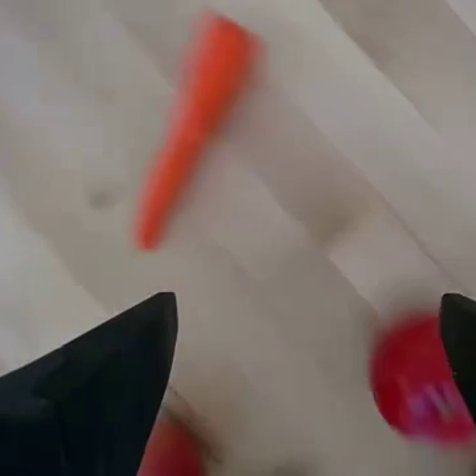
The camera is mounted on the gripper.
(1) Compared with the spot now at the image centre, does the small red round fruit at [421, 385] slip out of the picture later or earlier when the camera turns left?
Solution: Earlier
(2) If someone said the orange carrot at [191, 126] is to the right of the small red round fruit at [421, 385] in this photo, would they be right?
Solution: No
